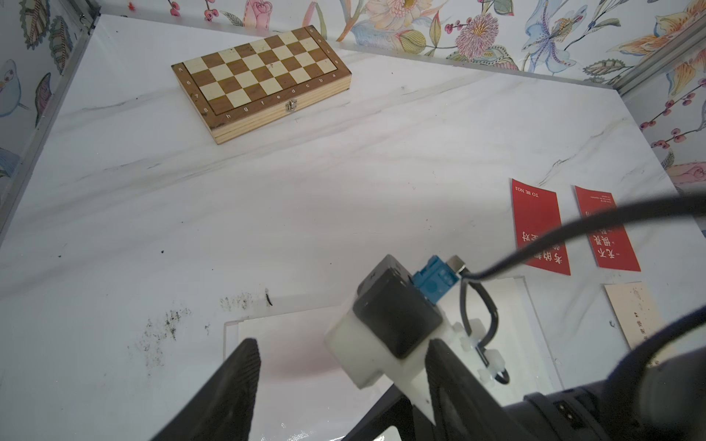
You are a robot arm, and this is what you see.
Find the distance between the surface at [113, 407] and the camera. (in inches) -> It's roughly 9.1 in from the lens.
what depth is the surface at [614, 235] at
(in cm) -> Roughly 43.8 cm from the viewpoint.
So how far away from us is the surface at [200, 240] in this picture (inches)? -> The depth is 11.7 in.
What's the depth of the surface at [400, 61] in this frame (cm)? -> 49.2 cm or so.
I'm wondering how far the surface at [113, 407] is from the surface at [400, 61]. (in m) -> The distance is about 0.616 m.
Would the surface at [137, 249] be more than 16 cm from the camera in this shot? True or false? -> true
